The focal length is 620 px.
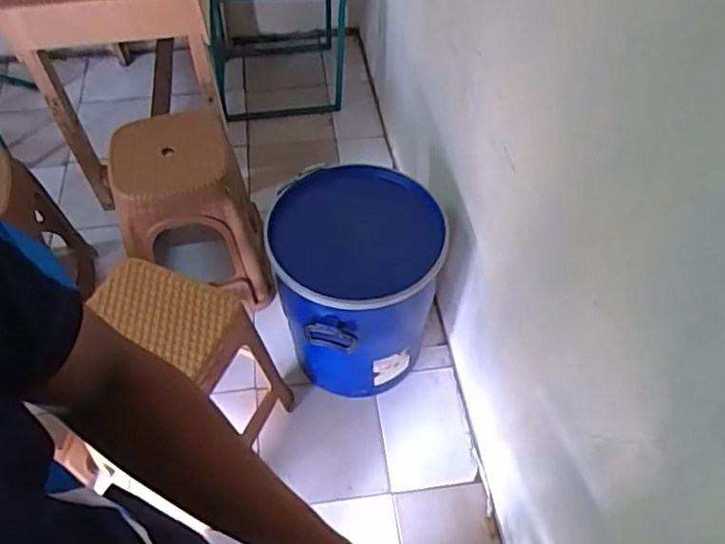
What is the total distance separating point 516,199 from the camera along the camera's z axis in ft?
3.36

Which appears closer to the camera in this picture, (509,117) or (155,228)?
(509,117)

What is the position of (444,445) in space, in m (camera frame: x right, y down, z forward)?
(0.194, 0.414, 1.466)

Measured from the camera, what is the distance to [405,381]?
155.6 cm

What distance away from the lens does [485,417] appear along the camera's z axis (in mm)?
1402

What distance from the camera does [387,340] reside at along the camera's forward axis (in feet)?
4.26

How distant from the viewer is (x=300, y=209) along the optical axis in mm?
1268

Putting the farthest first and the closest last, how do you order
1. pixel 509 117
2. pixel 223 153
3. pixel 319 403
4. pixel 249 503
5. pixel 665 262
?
pixel 319 403, pixel 223 153, pixel 509 117, pixel 665 262, pixel 249 503

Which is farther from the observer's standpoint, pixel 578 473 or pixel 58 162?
pixel 58 162

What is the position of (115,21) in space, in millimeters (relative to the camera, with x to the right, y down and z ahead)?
(-544, -551, 1347)

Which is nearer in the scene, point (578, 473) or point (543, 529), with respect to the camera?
point (578, 473)

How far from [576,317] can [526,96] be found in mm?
341

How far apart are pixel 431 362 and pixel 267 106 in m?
1.08

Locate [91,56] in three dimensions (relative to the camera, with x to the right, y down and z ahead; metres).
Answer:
(-0.972, -0.773, 2.196)

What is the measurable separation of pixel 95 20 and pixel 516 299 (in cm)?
107.9

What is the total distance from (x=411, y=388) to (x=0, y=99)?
1.69 m

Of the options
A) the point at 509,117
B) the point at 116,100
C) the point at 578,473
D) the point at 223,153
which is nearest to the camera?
the point at 578,473

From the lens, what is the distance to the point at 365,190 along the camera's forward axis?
130.4cm

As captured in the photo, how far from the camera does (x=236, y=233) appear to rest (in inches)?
55.86

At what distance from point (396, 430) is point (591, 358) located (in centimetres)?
75.9

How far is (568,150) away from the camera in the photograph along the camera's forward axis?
898mm

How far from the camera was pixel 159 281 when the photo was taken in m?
1.17

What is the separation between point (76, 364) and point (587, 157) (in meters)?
0.69
